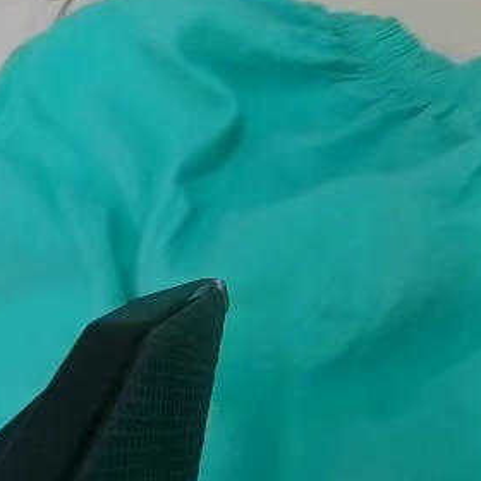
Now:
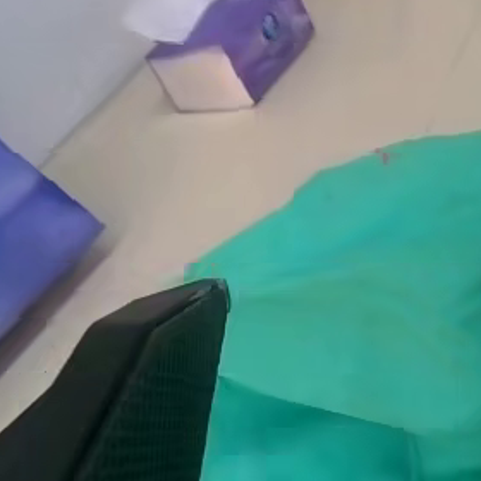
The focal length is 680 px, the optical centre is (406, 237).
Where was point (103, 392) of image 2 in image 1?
on the gripper
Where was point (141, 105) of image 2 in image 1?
out of view
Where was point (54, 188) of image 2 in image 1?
out of view
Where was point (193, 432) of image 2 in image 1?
on the gripper
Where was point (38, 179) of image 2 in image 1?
out of view
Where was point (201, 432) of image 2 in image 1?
on the gripper
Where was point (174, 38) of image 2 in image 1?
out of view
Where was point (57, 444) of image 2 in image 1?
on the gripper
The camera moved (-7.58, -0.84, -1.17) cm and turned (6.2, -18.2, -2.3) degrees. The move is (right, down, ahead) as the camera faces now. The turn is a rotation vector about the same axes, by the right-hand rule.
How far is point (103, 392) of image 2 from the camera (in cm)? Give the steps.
In image 1: it moves with the camera, so can't triangulate
Depth by eye: about 6.7 cm
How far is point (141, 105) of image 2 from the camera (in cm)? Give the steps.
In image 1: out of view, so can't triangulate
Depth by eye: about 62.6 cm
